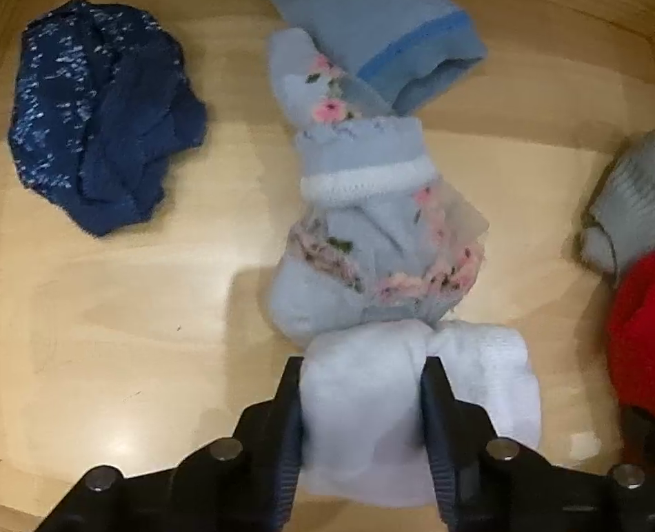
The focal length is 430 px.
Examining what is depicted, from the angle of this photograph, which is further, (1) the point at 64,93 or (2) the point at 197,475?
(1) the point at 64,93

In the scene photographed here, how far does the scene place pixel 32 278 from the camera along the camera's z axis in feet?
0.473

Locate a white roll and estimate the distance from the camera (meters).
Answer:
(411, 414), 0.098 meters

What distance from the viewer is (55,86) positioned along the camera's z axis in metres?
0.122

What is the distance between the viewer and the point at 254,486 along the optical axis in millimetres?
69

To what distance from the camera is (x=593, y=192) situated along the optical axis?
176 millimetres

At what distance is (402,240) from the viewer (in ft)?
0.390

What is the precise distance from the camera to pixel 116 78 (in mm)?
131

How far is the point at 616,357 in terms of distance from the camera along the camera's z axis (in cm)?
14.8

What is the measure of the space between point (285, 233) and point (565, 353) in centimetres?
13.4

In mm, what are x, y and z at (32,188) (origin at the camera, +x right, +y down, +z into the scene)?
(-126, -31, 146)

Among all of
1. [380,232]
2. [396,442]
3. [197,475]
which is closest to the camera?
[197,475]

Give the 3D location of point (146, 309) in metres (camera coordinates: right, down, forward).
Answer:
(-0.068, 0.016, 0.148)

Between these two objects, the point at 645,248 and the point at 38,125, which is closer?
the point at 38,125

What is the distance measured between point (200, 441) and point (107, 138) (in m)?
0.116

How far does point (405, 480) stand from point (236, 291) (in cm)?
8.9

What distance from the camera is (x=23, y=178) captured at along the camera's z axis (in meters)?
0.133

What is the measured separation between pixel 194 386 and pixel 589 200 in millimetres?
194
